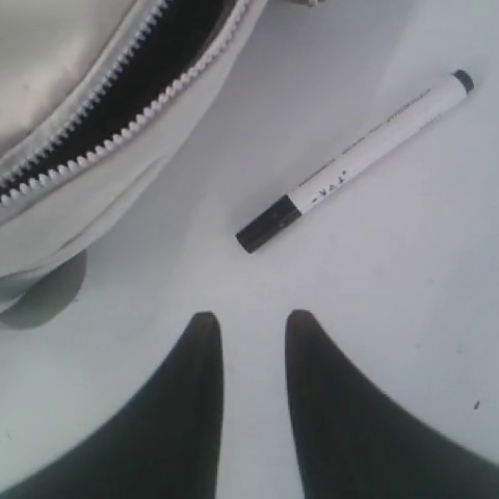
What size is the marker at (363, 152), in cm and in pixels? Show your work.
Physical size ≈ 13.8 cm
Edges: (239, 242), (469, 77)
Apparent size = √((469 − 239)² + (242 − 77)²) = 283 px
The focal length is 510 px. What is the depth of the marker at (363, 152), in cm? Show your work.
Depth = focal length × physical size / apparent size = 510 × 13.8 / 283 = 24.9 cm
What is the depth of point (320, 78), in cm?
26.2
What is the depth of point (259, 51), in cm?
26.6
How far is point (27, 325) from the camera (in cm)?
26.9
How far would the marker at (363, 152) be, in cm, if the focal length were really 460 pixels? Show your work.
Depth = focal length × physical size / apparent size = 460 × 13.8 / 283 = 22.4 cm
